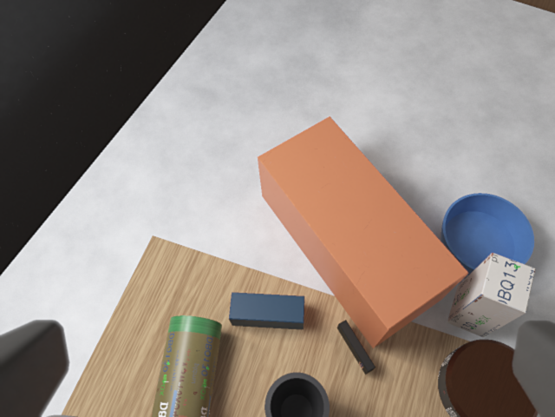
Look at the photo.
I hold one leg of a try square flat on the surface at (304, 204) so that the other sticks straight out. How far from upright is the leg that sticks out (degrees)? 0°
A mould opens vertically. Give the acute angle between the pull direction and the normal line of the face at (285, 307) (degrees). 0°
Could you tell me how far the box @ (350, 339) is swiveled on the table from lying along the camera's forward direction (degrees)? 26°
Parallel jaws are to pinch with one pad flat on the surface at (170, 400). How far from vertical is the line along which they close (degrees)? 13°
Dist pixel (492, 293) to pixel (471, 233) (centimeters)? 14cm
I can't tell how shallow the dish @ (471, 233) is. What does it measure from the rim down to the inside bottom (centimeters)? 3cm
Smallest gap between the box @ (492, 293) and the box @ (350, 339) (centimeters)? 9cm
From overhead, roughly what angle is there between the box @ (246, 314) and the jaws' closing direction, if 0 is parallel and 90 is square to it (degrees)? 3°
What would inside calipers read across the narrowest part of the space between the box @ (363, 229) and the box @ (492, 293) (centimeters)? 1cm
